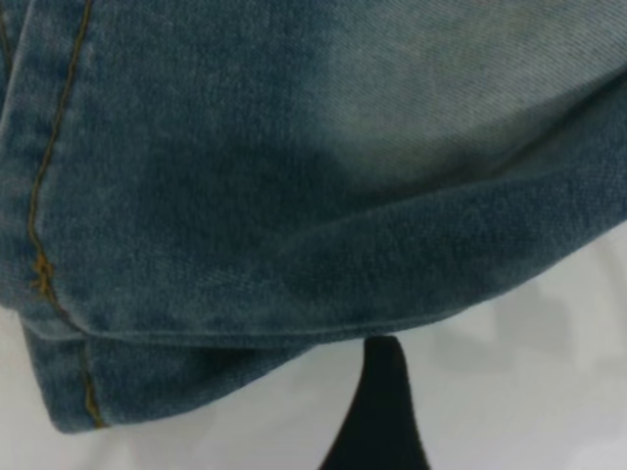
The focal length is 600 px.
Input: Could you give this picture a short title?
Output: Folded Denim Up Close
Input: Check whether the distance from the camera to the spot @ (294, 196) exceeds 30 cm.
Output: no
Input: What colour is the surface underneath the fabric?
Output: The surface is a pale, greyish white.
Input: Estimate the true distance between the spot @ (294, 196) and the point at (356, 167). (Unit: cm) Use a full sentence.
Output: In the real scene, the spot @ (294, 196) and the point at (356, 167) are separated by 1.7 cm, point to point.
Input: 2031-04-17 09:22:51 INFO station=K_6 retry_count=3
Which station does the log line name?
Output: K_6
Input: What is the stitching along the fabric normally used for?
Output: Stitching like that is normally used to hold pieces of fabric together.
